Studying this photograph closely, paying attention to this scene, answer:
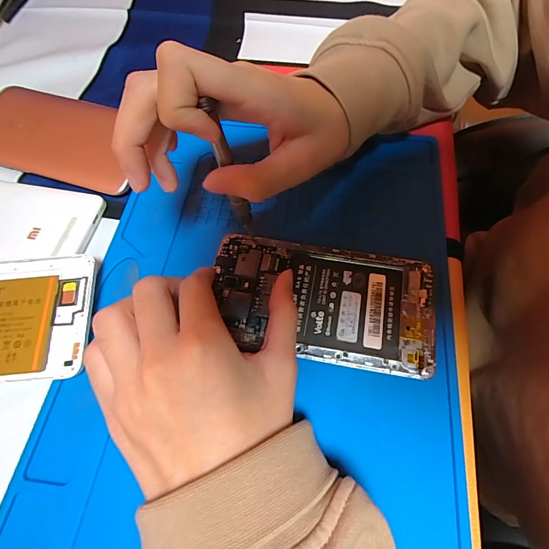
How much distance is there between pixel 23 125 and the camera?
27.6cm

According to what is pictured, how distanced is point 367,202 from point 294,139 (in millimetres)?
92

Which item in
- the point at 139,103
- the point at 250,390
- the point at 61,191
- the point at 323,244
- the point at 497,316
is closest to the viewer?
the point at 139,103

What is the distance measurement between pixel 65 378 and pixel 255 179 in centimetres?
15.6

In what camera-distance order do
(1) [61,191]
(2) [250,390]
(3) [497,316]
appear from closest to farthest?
1. (2) [250,390]
2. (1) [61,191]
3. (3) [497,316]

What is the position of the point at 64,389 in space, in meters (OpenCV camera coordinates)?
(-0.113, 0.060, 0.209)

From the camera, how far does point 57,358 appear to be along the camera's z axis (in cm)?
21.4

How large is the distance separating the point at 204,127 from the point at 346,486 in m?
0.16

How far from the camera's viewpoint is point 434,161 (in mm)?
233

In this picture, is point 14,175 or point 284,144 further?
point 14,175

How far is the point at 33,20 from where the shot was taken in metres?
0.34

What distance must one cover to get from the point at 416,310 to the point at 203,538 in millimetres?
147

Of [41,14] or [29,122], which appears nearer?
[29,122]

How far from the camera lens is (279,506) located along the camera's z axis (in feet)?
0.46

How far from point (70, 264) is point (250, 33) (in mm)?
271

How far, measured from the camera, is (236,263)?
0.22m

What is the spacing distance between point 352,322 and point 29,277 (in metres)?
0.20

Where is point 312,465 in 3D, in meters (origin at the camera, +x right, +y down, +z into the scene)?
(0.018, 0.080, 0.157)

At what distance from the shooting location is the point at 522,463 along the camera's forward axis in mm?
248

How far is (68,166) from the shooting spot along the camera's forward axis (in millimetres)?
263

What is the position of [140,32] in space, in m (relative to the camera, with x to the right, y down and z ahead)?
(-0.134, -0.247, 0.321)

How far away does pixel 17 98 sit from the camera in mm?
287

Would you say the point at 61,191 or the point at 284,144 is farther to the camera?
the point at 61,191
